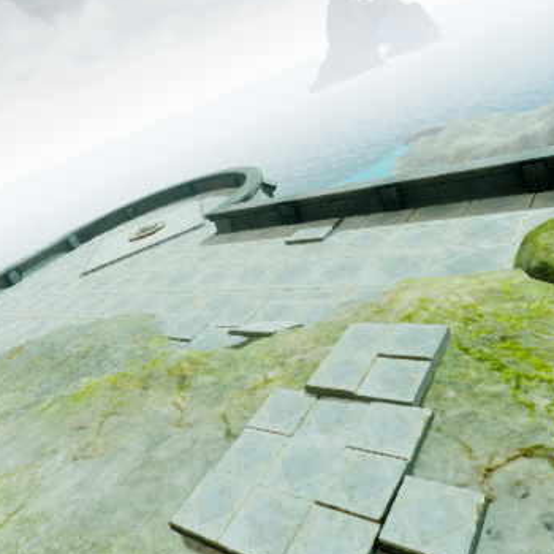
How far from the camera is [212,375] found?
9.12 meters

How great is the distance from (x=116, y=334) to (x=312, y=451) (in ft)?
24.8

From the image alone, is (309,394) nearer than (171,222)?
Yes

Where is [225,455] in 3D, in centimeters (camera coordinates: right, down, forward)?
(-71, 231, 697)

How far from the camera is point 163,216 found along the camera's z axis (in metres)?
25.8

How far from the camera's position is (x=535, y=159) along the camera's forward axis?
39.5 ft

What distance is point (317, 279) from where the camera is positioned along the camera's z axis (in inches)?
493

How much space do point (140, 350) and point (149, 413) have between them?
279 centimetres

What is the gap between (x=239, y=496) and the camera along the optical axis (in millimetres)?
6210

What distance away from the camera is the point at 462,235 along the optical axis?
11.9 m

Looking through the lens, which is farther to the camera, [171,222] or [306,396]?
[171,222]

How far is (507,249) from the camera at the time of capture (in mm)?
10593

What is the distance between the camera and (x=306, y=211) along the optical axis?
16613 mm

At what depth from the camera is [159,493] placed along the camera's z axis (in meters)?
6.93

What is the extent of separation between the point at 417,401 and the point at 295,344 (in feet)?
9.21

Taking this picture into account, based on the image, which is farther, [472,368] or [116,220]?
[116,220]

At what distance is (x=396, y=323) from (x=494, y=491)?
3405 mm

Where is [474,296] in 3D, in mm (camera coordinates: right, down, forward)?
(3095, 264, 8384)

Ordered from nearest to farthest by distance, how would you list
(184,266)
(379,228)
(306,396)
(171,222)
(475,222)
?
(306,396) < (475,222) < (379,228) < (184,266) < (171,222)

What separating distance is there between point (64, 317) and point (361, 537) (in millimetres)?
14290

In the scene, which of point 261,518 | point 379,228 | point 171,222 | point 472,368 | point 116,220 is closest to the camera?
point 261,518

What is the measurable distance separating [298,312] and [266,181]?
40.8 feet

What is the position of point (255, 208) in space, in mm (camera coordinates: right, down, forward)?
(-807, -2465, 17506)
